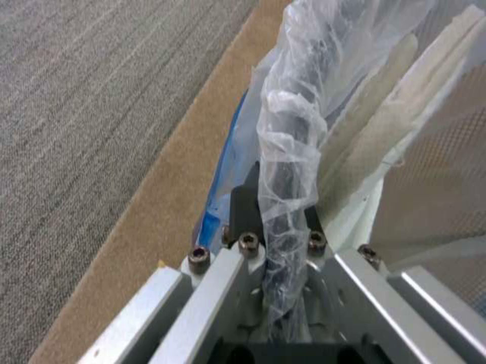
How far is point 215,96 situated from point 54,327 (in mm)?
414

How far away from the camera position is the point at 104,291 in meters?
0.362

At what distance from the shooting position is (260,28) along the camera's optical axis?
677mm

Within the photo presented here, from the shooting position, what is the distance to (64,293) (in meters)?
0.358

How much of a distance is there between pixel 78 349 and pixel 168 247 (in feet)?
0.507

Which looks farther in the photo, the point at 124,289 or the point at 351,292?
the point at 124,289

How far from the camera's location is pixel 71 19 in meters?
0.561

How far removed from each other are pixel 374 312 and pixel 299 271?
0.112ft

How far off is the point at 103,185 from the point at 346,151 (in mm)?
417

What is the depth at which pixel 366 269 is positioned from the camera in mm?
79

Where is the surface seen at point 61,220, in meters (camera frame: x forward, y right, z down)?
(0.394, -0.291, 0.043)

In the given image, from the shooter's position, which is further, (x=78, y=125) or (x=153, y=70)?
(x=153, y=70)

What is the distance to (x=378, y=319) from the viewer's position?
0.222 feet

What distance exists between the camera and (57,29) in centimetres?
54.1

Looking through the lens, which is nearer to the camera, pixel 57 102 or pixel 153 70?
pixel 57 102

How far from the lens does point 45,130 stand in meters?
0.446

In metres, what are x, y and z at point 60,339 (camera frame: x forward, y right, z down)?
(0.330, -0.247, 0.157)
